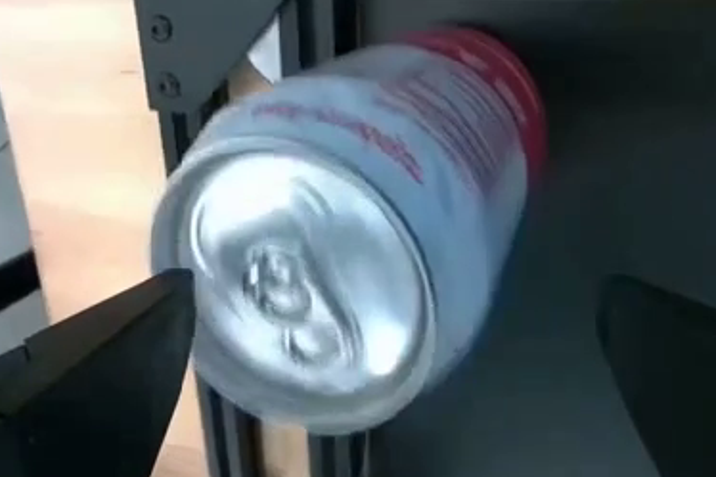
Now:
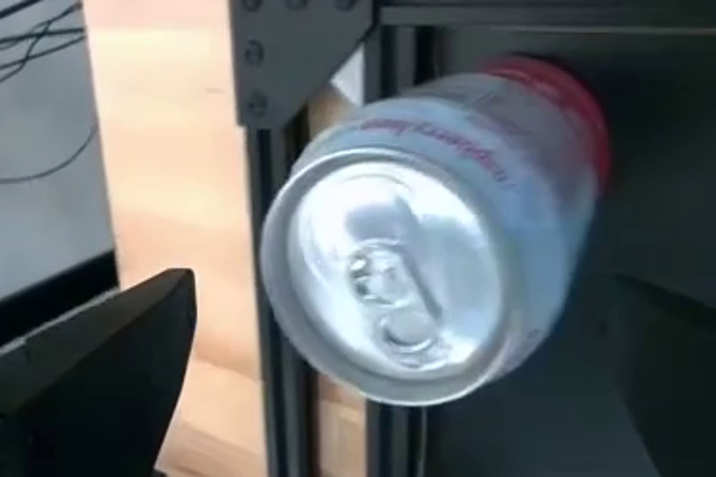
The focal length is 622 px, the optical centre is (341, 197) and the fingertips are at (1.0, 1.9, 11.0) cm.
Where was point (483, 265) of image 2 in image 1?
[392, 268]
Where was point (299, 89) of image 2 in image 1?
[214, 66]
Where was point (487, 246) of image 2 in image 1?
[395, 246]
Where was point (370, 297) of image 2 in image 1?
[270, 304]
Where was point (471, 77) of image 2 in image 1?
[392, 50]
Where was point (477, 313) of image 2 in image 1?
[388, 322]
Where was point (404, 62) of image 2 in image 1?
[324, 34]
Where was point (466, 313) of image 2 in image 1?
[375, 322]
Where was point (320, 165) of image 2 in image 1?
[206, 159]
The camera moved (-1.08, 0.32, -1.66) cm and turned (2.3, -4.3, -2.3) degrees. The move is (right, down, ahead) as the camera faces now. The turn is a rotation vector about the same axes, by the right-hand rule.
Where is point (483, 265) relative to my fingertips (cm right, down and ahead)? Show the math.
Same point in image 1: (392, 268)
Lens distortion: small
Without the rotation = (392, 268) rotated by (-2.3, 4.3, 2.3) degrees = (436, 297)
Parallax in x = 436 − 483 = -47 px
Pixels from centre = 436 − 341 = 95 px
Depth = (focal length × move right − pixels from centre × move ahead) / parallax = (622 × (-1.08) − 95 × (-1.66)) / (-47) = (-671.76 − (-157.7)) / (-47) = -514.06 / (-47) = 10.9 cm
Right of the camera = (x − centre x) × depth / focal length = (483 − 341) × 10.9 / 622 = 2.5 cm
Down from the camera = (y − centre y) × depth / focal length = (265 − 197) × 10.9 / 622 = 1.2 cm
From the fingertips = (right, down, depth) − fingertips = (2.5, 1.2, 10.9) − (1.0, 1.9, 11.0) = (1.5, -0.7, -0.1) cm
Would the fingertips close on that exact spot? yes
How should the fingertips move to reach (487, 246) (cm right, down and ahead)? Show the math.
Same point in image 1: (395, 246)
Lens distortion: small
Without the rotation = (395, 246) rotated by (-2.3, 4.3, 2.3) degrees = (440, 275)
Parallax in x = 440 − 487 = -47 px
Pixels from centre = 440 − 341 = 99 px
Depth = (focal length × move right − pixels from centre × move ahead) / parallax = (622 × (-1.08) − 99 × (-1.66)) / (-47) = (-671.76 − (-164.34)) / (-47) = -507.42 / (-47) = 10.8 cm
Right of the camera = (x − centre x) × depth / focal length = (487 − 341) × 10.8 / 622 = 2.5 cm
Down from the camera = (y − centre y) × depth / focal length = (246 − 197) × 10.8 / 622 = 0.9 cm
From the fingertips = (right, down, depth) − fingertips = (2.5, 0.9, 10.8) − (1.0, 1.9, 11.0) = (1.5, -1.0, -0.2) cm
Would the fingertips close on that exact spot? maybe
